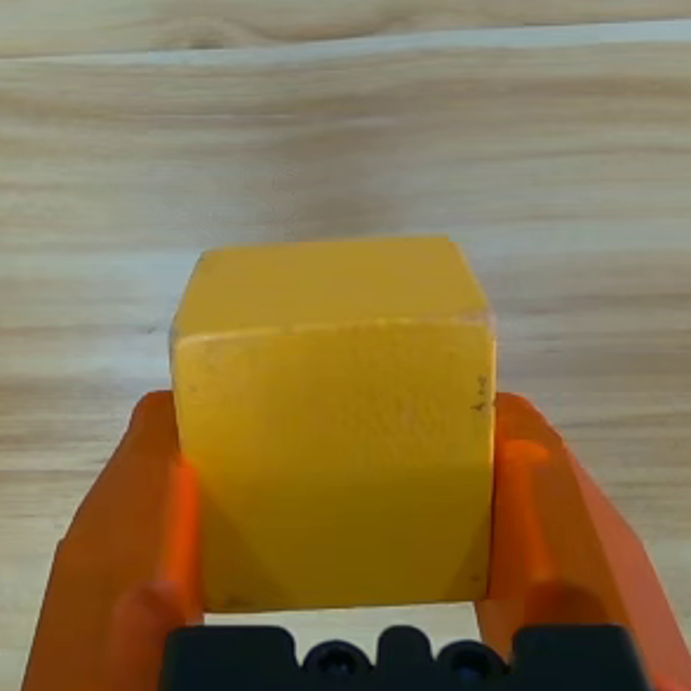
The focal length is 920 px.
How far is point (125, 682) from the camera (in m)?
0.09
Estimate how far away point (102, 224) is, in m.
0.27
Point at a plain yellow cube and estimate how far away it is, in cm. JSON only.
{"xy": [332, 360], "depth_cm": 11.6}
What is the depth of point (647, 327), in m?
0.28
